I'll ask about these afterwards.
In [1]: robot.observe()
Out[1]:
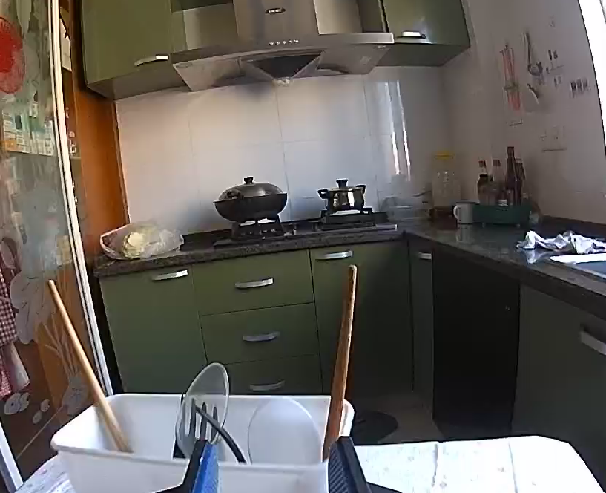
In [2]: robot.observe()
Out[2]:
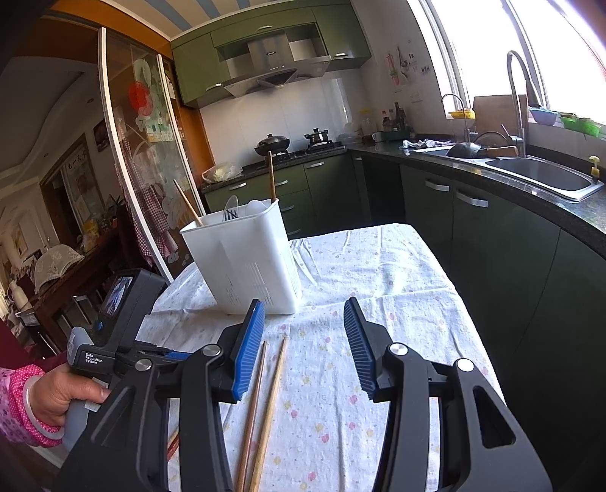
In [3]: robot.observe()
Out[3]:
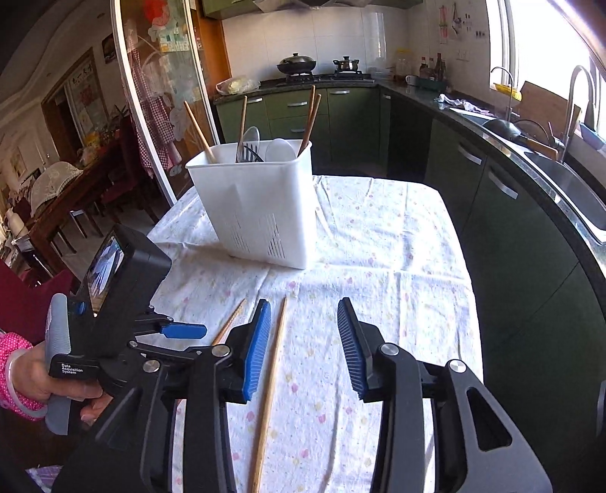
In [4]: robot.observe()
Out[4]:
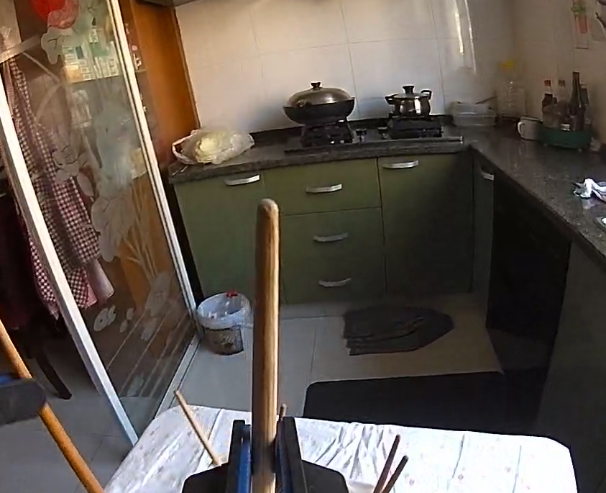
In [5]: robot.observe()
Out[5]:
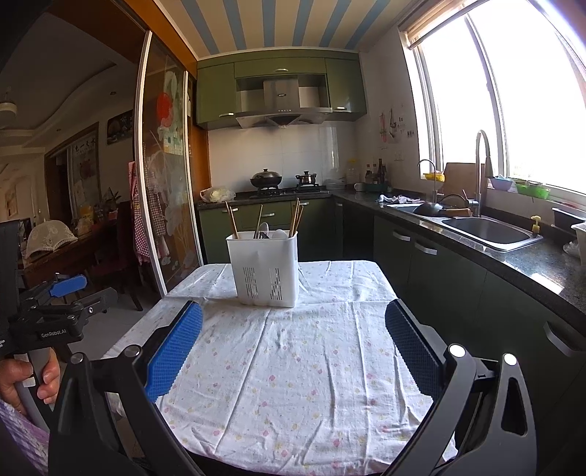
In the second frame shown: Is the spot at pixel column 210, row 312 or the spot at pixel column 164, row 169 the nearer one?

Going with the spot at pixel column 210, row 312.

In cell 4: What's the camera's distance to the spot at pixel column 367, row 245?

1.92 m from the camera.

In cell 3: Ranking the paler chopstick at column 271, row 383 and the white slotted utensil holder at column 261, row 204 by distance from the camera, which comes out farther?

It would be the white slotted utensil holder.

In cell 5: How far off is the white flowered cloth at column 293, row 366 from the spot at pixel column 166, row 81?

Looks like 1.92 m.

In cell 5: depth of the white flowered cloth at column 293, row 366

That's 0.31 m.

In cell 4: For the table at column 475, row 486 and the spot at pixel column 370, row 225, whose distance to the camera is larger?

the spot at pixel column 370, row 225

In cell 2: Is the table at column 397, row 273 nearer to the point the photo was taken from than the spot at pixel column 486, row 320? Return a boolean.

true

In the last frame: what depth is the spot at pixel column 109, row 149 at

Estimated at 2.14 m.

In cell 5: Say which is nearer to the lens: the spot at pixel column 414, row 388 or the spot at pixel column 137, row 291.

The spot at pixel column 414, row 388 is closer.

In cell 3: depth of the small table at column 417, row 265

Around 0.29 m.

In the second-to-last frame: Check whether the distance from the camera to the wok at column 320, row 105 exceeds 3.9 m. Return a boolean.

false

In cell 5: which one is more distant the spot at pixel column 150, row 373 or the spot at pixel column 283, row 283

The spot at pixel column 283, row 283 is further.

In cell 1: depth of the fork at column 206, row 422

0.21 m or so.

